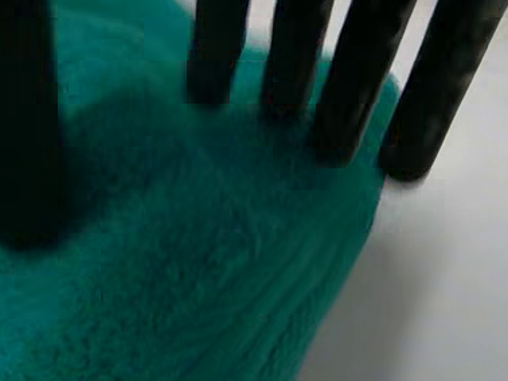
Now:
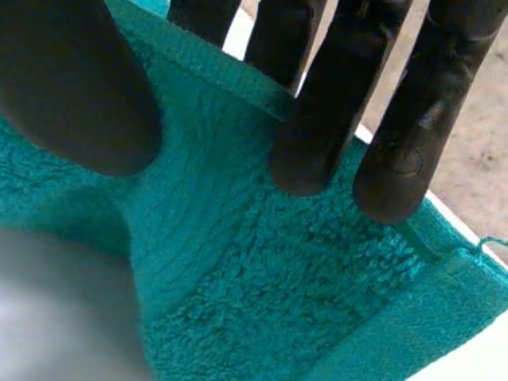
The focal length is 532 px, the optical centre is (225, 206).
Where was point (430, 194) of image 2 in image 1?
out of view
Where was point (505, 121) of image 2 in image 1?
out of view
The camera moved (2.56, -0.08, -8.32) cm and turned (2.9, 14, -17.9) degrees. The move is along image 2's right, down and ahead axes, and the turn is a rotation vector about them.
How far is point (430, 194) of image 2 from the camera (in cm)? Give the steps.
Same point in image 1: out of view, so can't triangulate
Depth by eye: about 66.9 cm
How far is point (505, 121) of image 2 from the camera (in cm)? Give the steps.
Same point in image 1: out of view, so can't triangulate
Depth by eye: about 61.7 cm
